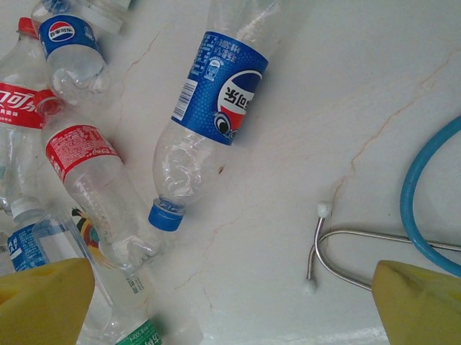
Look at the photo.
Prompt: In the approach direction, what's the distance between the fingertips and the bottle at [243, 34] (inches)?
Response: 6.7 inches

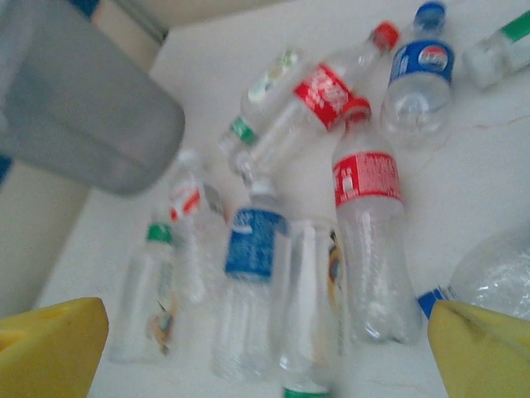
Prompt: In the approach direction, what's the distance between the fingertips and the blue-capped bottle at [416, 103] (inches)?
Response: 9.1 inches

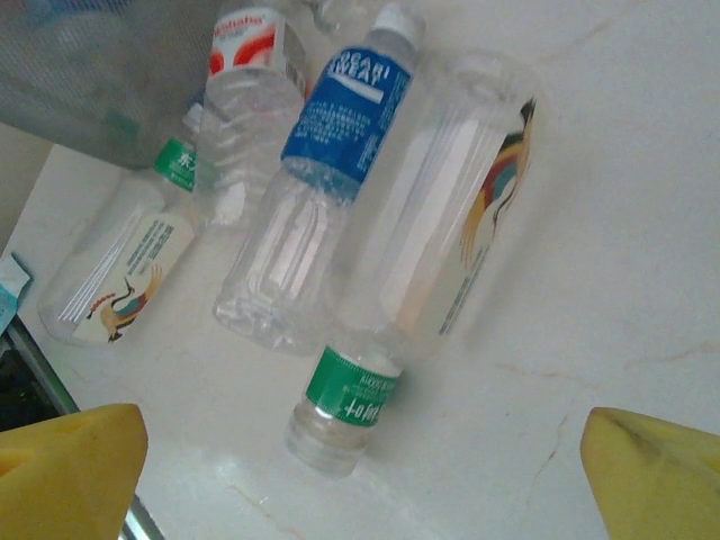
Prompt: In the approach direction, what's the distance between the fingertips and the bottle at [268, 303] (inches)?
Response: 4.9 inches

